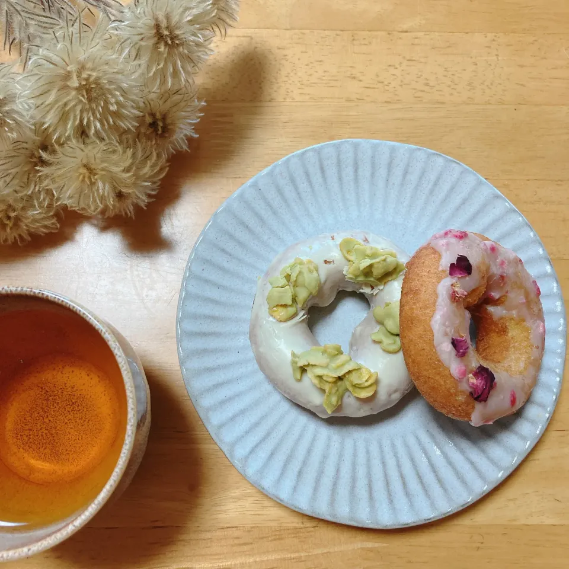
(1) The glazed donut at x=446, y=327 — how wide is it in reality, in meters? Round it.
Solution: 0.08 m
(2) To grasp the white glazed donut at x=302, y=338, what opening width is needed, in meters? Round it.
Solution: 0.08 m
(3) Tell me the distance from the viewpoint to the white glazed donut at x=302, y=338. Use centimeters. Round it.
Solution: 33 cm
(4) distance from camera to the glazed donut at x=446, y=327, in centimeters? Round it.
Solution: 30 cm
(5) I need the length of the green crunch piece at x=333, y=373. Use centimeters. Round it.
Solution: 4 cm
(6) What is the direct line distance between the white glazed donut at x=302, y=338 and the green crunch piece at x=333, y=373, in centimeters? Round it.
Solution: 2 cm
